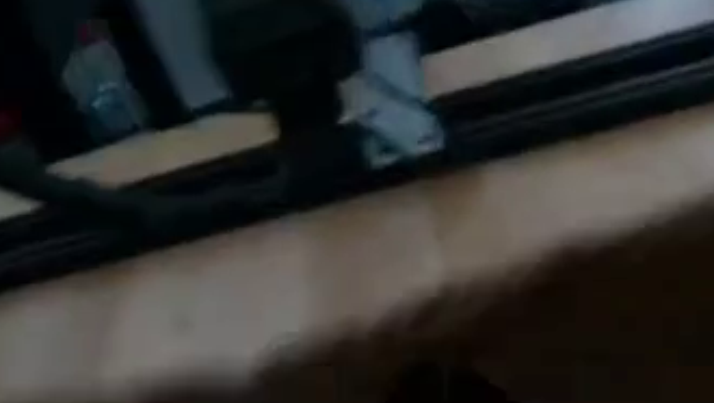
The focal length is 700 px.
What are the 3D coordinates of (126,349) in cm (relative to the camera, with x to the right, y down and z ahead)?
(-14.1, 9.1, 42.8)

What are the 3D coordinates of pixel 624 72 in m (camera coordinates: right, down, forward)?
(0.208, -0.099, 0.556)

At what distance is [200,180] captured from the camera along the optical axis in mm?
536

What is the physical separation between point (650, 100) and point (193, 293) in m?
0.344

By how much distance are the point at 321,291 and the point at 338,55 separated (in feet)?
0.463

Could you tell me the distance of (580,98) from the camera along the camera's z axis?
0.542 metres

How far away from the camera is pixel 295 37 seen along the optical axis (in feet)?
1.345

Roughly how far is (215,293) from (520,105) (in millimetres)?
276

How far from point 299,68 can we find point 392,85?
65 mm

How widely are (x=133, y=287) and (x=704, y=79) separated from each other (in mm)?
431

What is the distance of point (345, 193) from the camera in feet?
1.670

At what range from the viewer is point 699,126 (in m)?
0.482

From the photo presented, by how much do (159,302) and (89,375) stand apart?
65 millimetres

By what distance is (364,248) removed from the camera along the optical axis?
0.456 meters

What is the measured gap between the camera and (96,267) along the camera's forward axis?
0.510 metres

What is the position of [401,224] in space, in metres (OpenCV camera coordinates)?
(0.029, 0.016, 0.467)

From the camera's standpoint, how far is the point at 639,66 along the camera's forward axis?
1.820 ft

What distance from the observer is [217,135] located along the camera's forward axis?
2.023 ft
